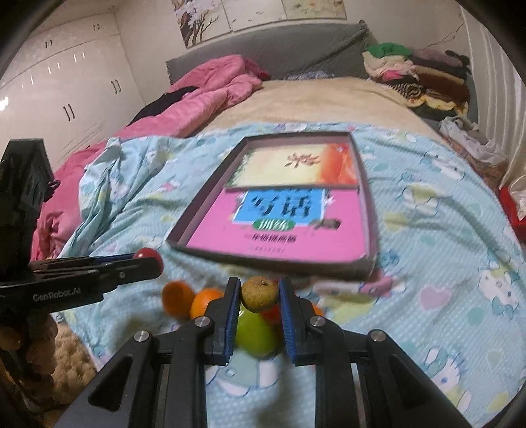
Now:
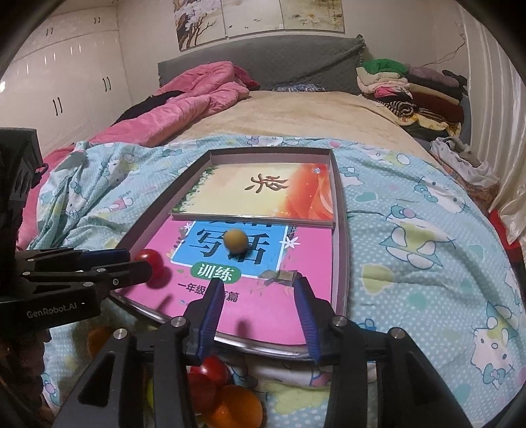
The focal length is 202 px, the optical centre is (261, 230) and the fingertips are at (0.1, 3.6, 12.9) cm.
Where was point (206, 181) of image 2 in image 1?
[249, 162]
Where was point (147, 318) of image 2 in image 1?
[226, 259]
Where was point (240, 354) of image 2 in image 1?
[305, 275]
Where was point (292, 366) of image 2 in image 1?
[345, 279]
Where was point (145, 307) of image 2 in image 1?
[222, 253]
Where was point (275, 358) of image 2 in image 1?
[332, 275]
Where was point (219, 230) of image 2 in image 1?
[269, 196]
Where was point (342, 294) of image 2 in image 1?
[371, 234]
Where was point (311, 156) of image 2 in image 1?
[334, 138]
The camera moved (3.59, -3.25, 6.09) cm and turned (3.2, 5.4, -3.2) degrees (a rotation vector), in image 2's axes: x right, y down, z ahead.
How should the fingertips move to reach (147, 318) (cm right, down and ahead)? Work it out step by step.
Match in image 1: (226, 259)
Lens distortion: too large to triangulate
Depth ≈ 13.5 cm
Right of the camera ≈ -9.3 cm
Down from the camera ≈ 7.2 cm
From the fingertips = (right, down, depth) − fingertips = (-9.3, 7.2, 13.5) − (0.1, 3.6, 12.9) = (-9.4, 3.6, 0.6) cm
Between the fingers? no
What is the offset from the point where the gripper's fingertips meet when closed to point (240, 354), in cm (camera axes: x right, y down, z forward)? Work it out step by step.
Match in image 1: (305, 275)
Lens distortion: too large to triangulate
Depth ≈ 12.0 cm
Right of the camera ≈ -1.4 cm
Down from the camera ≈ 8.5 cm
From the fingertips = (right, down, depth) − fingertips = (-1.4, 8.5, 12.0) − (0.1, 3.6, 12.9) = (-1.5, 4.9, -0.9) cm
Between the fingers? no
